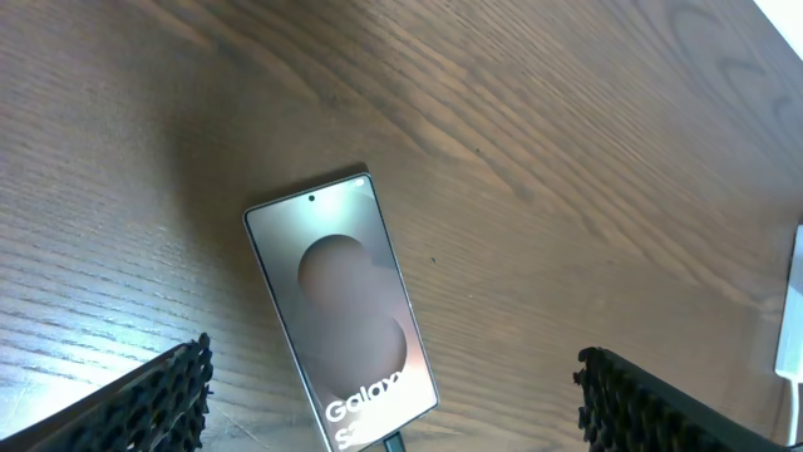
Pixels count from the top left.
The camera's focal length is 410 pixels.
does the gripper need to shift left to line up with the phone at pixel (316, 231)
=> Yes.
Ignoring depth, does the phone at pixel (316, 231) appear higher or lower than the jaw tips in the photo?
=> Higher.
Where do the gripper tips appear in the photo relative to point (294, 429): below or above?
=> Above.
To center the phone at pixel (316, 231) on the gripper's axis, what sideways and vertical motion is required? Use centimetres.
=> Left by 5.0 centimeters, then down by 3.3 centimeters.
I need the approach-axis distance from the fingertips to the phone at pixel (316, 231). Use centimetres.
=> 13.7 centimeters.
